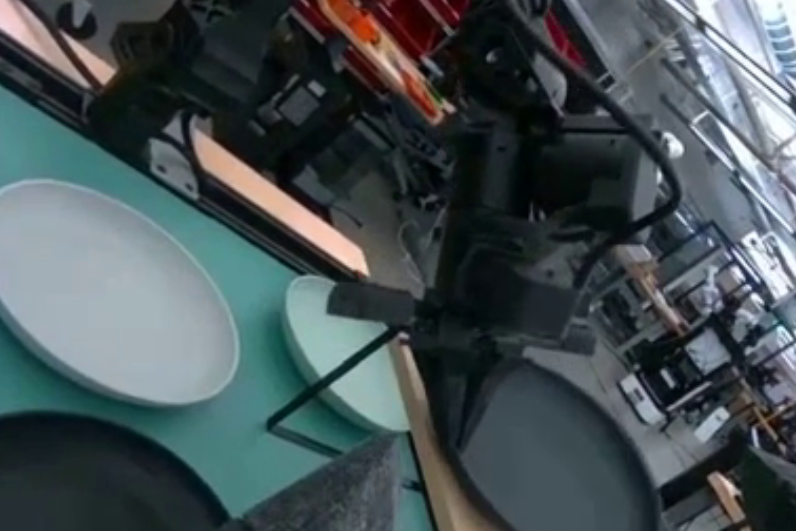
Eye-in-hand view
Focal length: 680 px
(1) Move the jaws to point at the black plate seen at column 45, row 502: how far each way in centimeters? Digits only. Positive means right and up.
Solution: (-25.6, -15.6)
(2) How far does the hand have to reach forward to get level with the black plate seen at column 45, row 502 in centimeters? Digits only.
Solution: 21.6
